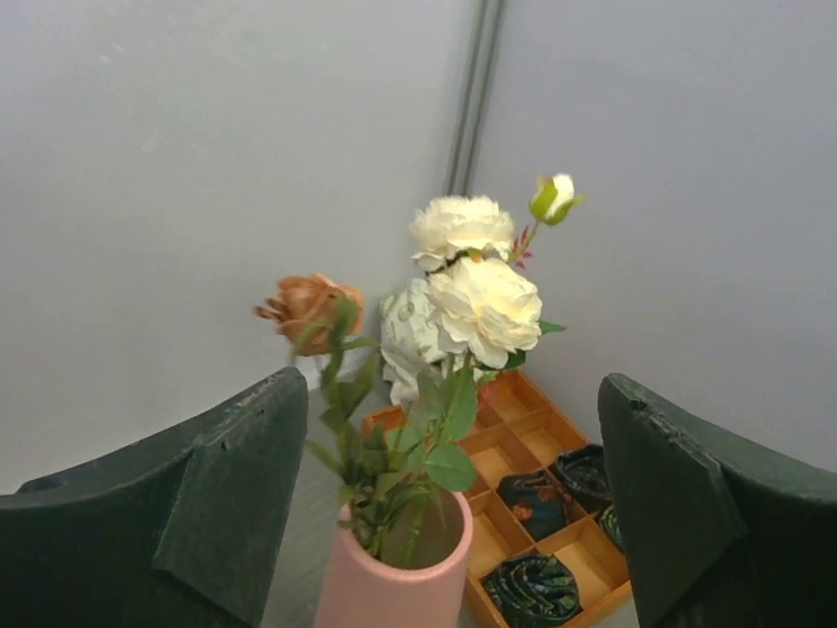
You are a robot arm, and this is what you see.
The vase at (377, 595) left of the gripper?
yes
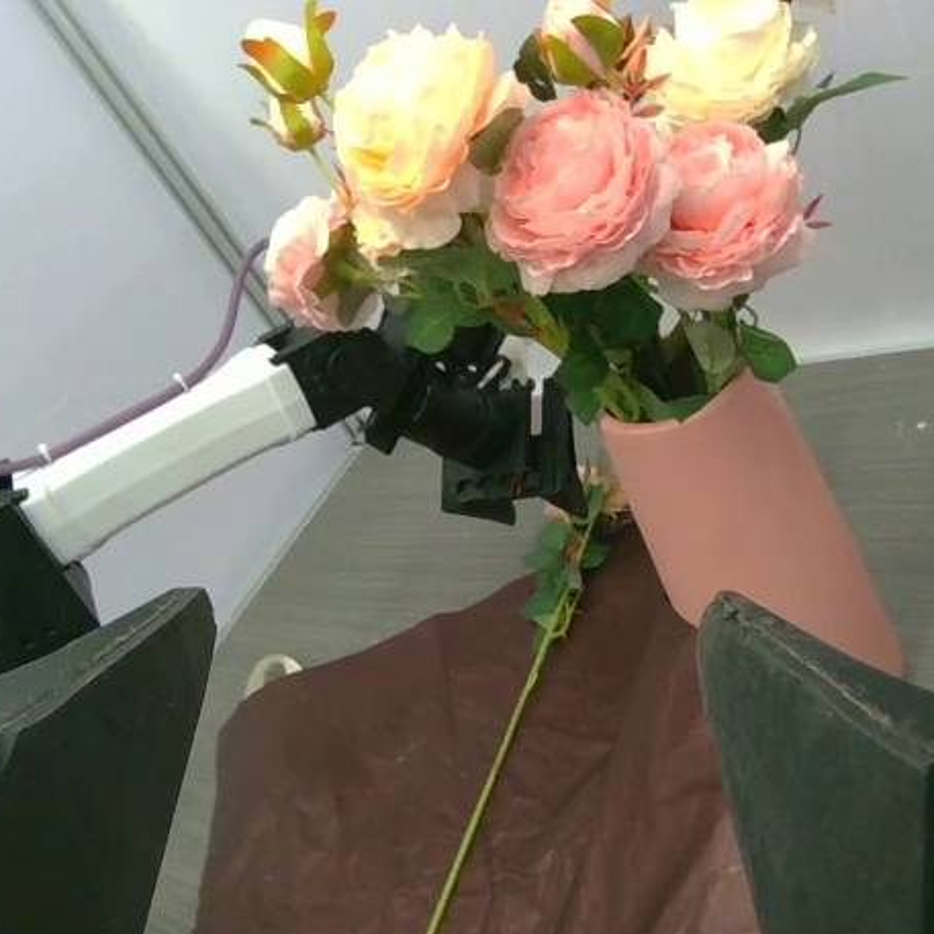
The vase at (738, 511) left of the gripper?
no
